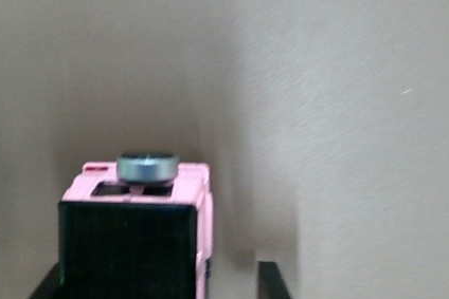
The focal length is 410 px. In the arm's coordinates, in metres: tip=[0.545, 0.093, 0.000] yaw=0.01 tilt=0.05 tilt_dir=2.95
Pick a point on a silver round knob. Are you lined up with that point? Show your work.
Silver round knob: pixel (138, 166)
Going straight down, the gripper lands at: (166, 277)
Offset right in the image ≈ -0.003 m
Offset up in the image ≈ 0.053 m
Image right, in the arm's axes = (cos(yaw), sin(yaw)) = (cos(0.01), sin(0.01)) = (1.000, 0.010)
Image up, in the arm's axes = (-sin(yaw), cos(yaw)) = (-0.010, 1.000)
Move = offset right · image right + offset up · image up = -0.003 · (1.000, 0.010) + 0.053 · (-0.010, 1.000) = (-0.004, 0.053) m
New position = tip + move = (0.545, 0.093) + (-0.004, 0.053) = (0.541, 0.146) m
Distance to move = √((-0.004)² + 0.053²) = 0.053 m
Lined up (within 0.02 m)? 0.053 ≥ 0.02, so no
